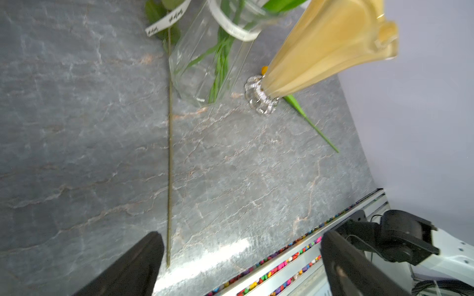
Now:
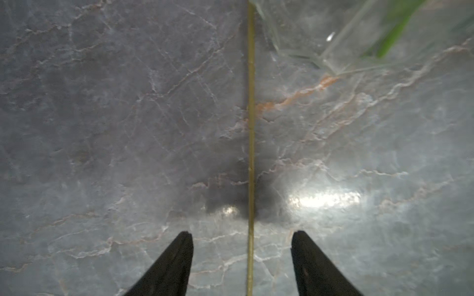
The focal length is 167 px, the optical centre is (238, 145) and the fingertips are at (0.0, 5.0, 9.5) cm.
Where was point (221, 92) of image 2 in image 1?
[156, 108]
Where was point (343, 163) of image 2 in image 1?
[209, 141]
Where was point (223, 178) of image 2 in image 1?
[155, 145]
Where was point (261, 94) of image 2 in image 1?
[174, 111]
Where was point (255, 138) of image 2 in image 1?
[172, 128]
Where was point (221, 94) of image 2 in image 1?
[156, 108]
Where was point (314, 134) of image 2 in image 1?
[196, 129]
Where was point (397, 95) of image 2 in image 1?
[222, 119]
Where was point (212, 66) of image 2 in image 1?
[152, 98]
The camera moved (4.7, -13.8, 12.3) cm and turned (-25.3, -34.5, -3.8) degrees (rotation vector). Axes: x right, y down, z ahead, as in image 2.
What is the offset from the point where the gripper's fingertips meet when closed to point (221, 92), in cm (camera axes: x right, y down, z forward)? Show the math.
In image 1: (156, 108)
Lens distortion: small
Without the rotation = (156, 108) rotated by (25.3, 34.5, 3.8) degrees = (264, 20)
Shift in y = 20 − 92 = -72 px
Pixels from centre = 20 − 145 = -125 px
Depth = (focal length × move down − pixels from centre × move ahead) / shift = (167 × (-13.8) − (-125) × 12.3) / (-72) = (-2304.6 − (-1537.5)) / (-72) = -767.1 / (-72) = 10.7 cm
Right of the camera ≈ -1.1 cm
Down from the camera ≈ -3.2 cm
Offset = (right, down, depth) − fingertips = (-1.1, -3.2, 10.7) − (0.0, 5.0, 9.5) = (-1.1, -8.2, 1.2) cm
Would closing now pinch that exact spot? no
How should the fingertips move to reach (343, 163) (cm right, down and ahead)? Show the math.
In image 1: (209, 141)
Lens distortion: small
Without the rotation = (209, 141) rotated by (25.3, 34.5, 3.8) degrees = (323, 56)
Shift in y = 56 − 163 = -107 px
Pixels from centre = 56 − 145 = -89 px
Depth = (focal length × move down − pixels from centre × move ahead) / shift = (167 × (-13.8) − (-89) × 12.3) / (-107) = (-2304.6 − (-1094.7)) / (-107) = -1209.9 / (-107) = 11.3 cm
Right of the camera = (x − centre x) × depth / focal length = (343 − 238) × 11.3 / 167 = 7.1 cm
Down from the camera = (y − centre y) × depth / focal length = (163 − 145) × 11.3 / 167 = 1.2 cm
Offset = (right, down, depth) − fingertips = (7.1, 1.2, 11.3) − (0.0, 5.0, 9.5) = (7.1, -3.8, 1.8) cm
Would closing now pinch that exact spot? no
